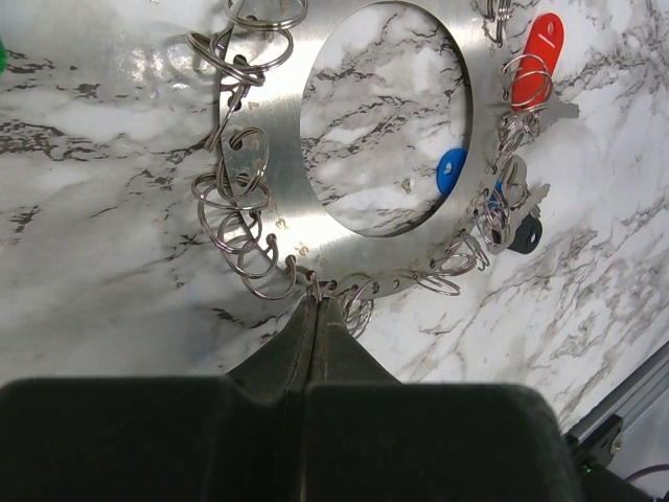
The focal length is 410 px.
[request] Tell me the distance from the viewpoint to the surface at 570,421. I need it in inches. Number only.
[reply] 15.4
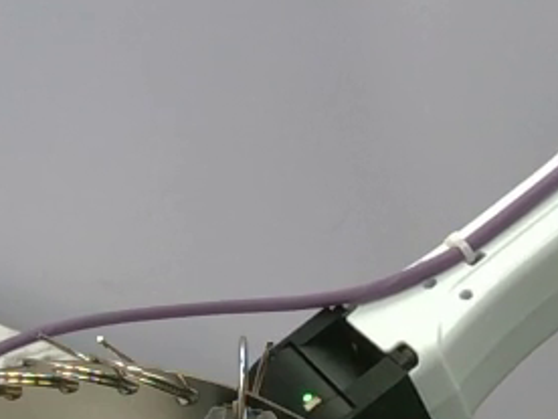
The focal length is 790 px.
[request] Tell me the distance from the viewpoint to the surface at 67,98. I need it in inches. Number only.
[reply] 35.2
